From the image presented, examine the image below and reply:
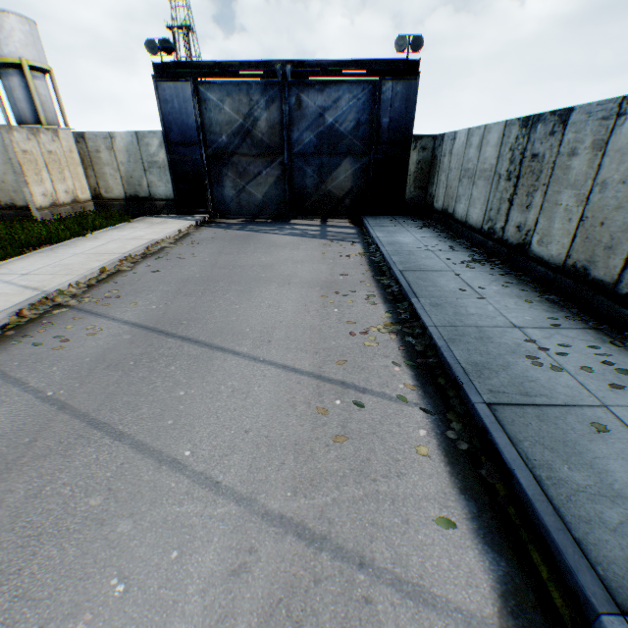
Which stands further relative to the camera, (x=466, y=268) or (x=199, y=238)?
(x=199, y=238)

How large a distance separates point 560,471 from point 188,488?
3.41 m

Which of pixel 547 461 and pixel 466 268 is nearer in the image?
pixel 547 461

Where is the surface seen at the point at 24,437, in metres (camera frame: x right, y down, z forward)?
(-3.19, 1.36, 3.46)

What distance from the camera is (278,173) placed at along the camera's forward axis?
1479 centimetres

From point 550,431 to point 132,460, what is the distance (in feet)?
14.2

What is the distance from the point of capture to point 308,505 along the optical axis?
2775mm

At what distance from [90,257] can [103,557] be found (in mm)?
8816

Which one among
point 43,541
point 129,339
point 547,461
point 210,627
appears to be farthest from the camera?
point 129,339

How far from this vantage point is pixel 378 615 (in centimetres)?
211

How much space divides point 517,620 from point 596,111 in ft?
24.7

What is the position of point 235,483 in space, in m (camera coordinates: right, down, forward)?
(-0.75, 1.60, 2.97)

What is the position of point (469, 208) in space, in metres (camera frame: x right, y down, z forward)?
(5.13, -3.48, 10.37)

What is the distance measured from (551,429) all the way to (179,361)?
4.78 metres

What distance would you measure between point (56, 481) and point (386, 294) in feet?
19.9

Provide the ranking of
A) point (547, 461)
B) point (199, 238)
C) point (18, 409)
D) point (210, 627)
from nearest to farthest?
1. point (210, 627)
2. point (547, 461)
3. point (18, 409)
4. point (199, 238)

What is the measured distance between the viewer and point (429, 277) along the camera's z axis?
7.48 meters

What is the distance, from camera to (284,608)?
2.14m

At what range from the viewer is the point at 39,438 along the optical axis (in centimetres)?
345

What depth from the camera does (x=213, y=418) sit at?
146 inches

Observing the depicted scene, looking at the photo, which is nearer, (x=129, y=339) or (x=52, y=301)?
(x=129, y=339)

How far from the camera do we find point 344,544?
2500 millimetres

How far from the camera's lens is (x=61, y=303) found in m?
6.62
